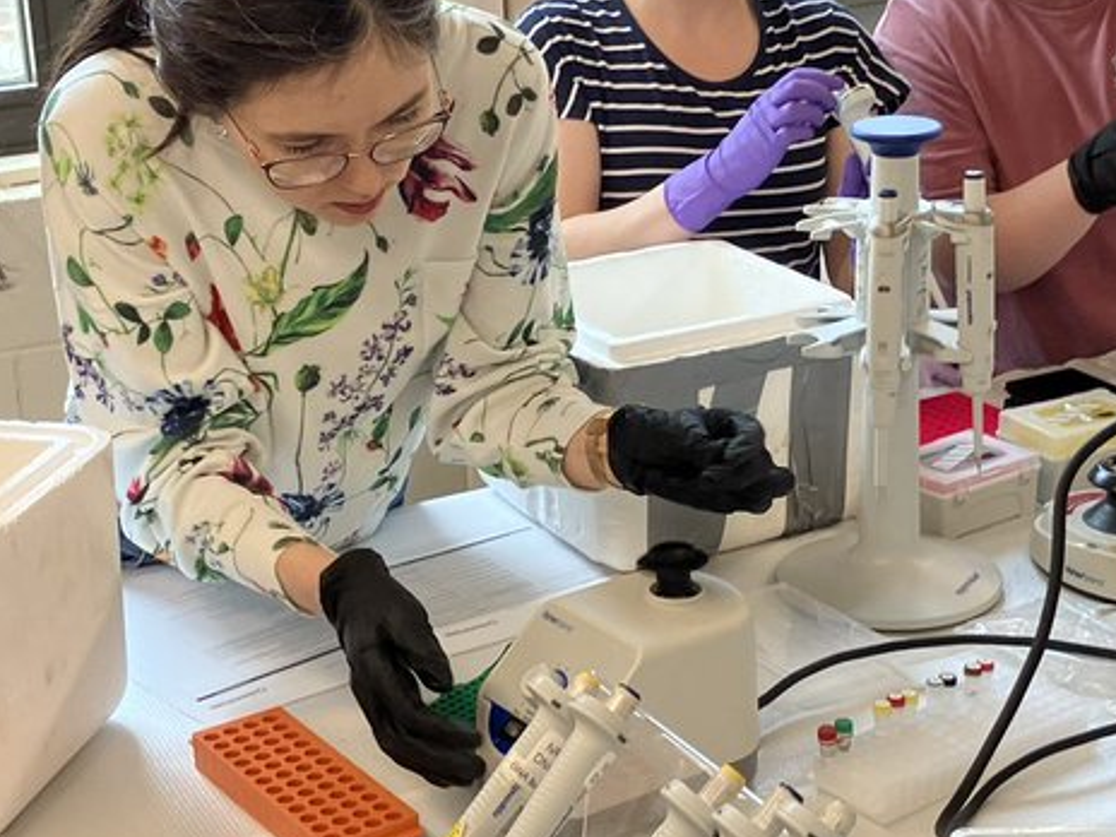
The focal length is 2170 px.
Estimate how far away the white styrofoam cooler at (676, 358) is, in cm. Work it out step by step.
Opposite edges: (494, 486), (849, 486)
Actual size ≈ 26.6 cm
Size in pixels = 849 - 494 = 355 px
Depth = focal length * actual size / size in pixels = 2170 * 26.6 / 355 = 162.6 cm
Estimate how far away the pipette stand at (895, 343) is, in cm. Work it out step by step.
Opposite edges: (875, 114), (892, 634)
Actual size ≈ 36.1 cm
Size in pixels = sqrt((892 - 875)^2 + (634 - 114)^2) = 520 px
Depth = focal length * actual size / size in pixels = 2170 * 36.1 / 520 = 150.6 cm
